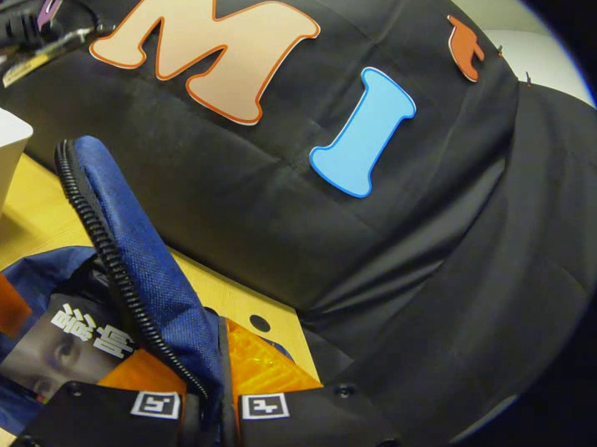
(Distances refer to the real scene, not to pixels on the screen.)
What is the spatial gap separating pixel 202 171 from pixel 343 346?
0.708 meters

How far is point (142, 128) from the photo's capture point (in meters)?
0.400

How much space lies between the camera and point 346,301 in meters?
0.698

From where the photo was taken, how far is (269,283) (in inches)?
24.39

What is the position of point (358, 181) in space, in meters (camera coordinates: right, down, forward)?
(0.130, -0.096, 0.548)

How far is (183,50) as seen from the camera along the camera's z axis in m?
0.347

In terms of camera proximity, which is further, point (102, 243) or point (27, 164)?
point (27, 164)

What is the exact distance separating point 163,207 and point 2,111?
0.373 meters

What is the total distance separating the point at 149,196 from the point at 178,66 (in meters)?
0.298

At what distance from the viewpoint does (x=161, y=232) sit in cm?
50.5

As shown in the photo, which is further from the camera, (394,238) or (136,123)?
(394,238)

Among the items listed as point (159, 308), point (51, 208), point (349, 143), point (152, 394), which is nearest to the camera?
point (152, 394)

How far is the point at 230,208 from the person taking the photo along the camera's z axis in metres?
0.510

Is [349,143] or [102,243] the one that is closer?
[102,243]

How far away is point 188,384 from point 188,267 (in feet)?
1.587

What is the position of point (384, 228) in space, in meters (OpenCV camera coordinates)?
(0.208, 0.015, 0.616)

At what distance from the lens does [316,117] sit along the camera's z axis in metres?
0.471

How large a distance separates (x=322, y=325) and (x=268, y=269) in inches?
11.61

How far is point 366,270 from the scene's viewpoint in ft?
2.170

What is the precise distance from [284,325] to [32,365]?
1.711ft

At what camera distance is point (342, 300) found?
2.275 feet

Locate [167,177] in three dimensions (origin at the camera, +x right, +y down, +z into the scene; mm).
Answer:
(-245, -100, 454)

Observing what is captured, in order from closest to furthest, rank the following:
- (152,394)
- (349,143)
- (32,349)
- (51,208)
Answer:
(152,394)
(32,349)
(51,208)
(349,143)
